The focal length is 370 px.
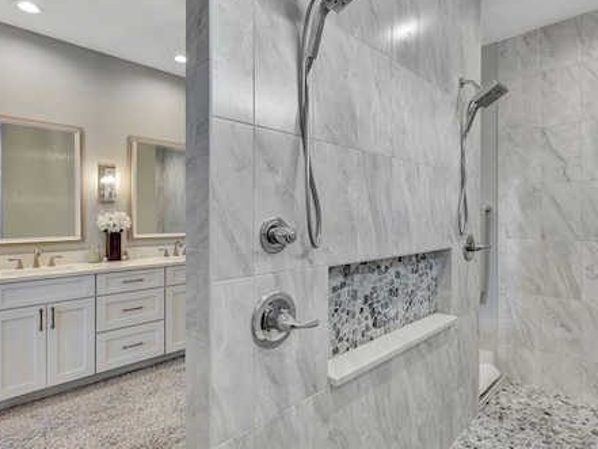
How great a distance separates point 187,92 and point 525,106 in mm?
2809

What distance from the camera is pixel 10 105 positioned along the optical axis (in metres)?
2.99

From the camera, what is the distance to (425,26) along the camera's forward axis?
1814 millimetres

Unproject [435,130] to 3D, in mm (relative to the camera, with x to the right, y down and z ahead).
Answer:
(726, -495, 1905)

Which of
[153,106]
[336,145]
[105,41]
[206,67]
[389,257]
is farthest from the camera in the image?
[153,106]

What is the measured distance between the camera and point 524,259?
2.85 metres

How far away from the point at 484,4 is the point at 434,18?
942 mm

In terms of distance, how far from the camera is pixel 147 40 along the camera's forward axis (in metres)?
3.21

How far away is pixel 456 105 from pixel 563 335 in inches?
76.6

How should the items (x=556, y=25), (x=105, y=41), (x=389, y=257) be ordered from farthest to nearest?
(x=105, y=41) → (x=556, y=25) → (x=389, y=257)

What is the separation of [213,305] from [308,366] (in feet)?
1.47

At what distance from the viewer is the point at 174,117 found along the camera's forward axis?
13.1 ft

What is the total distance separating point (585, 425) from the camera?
2.27 metres

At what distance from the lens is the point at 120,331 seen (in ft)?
10.1

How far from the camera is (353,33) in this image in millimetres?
1404

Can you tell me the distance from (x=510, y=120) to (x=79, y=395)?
3.93 metres

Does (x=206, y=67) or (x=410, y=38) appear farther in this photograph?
(x=410, y=38)

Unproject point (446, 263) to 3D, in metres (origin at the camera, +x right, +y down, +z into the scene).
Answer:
(0.85, 0.22, 2.07)

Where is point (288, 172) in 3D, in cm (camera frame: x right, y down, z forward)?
(-3, -16, 117)

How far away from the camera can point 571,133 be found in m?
2.60

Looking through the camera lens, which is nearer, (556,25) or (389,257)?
(389,257)

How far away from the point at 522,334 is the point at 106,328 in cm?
330
